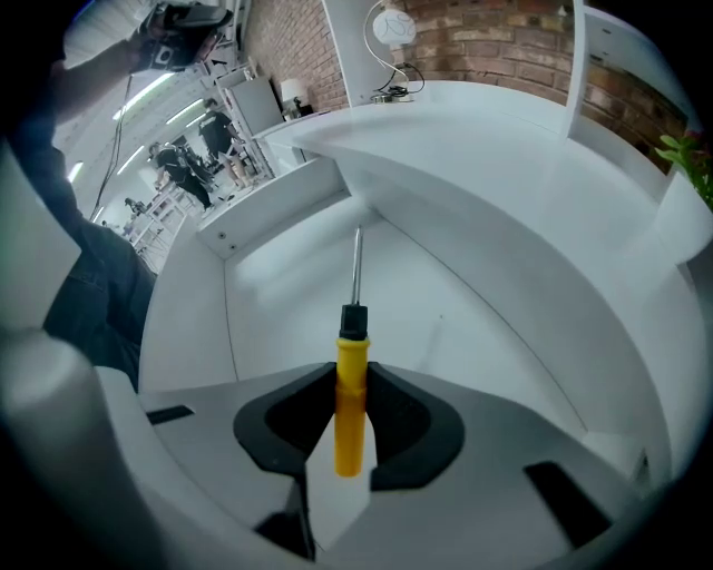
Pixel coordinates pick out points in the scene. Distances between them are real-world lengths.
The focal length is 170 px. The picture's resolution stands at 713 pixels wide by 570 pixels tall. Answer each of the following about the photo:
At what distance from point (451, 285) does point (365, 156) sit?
15.8 cm

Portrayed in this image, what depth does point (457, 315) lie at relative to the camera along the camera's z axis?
0.159m

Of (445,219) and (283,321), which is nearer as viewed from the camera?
(445,219)

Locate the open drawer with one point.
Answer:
(184,333)

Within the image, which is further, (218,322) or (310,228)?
(310,228)

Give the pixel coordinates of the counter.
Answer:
(502, 146)

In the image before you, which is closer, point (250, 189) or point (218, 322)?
point (218, 322)

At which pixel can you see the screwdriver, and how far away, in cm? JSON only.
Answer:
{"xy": [352, 333], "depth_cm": 9.5}

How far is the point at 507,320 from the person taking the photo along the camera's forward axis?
0.450 feet

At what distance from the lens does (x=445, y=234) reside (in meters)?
0.161

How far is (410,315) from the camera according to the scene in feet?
0.559

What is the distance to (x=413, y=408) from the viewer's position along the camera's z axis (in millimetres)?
62

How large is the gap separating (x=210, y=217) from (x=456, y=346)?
11.558 feet

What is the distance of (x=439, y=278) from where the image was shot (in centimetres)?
18.5

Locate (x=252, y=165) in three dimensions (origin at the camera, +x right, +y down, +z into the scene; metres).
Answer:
(-2.072, -2.302, 2.609)

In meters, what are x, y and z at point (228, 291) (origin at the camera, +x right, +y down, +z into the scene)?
(-0.220, 0.017, 0.248)

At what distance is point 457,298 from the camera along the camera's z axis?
0.551 ft

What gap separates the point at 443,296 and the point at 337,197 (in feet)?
0.919

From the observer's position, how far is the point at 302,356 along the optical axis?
17.0 centimetres

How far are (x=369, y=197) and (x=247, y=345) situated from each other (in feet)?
0.937
